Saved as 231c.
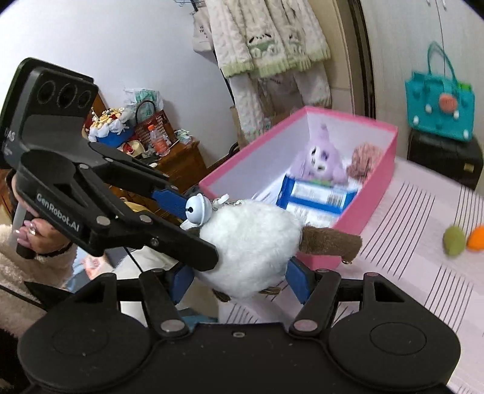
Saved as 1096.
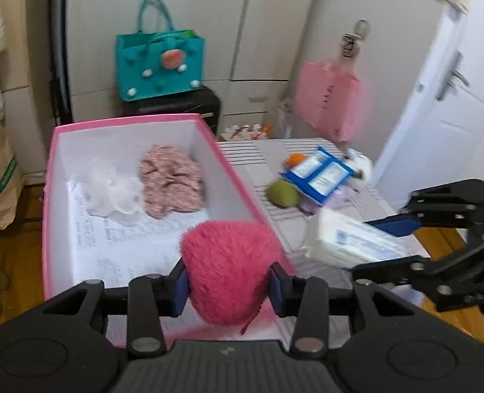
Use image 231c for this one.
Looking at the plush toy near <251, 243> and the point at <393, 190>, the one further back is the point at <393, 190>.
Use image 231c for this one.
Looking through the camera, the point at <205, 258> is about 13 cm away.
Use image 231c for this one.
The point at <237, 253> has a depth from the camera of 13 cm.
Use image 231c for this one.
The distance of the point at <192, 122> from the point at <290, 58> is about 82 cm.
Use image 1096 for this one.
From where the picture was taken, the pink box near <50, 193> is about 23 cm away.
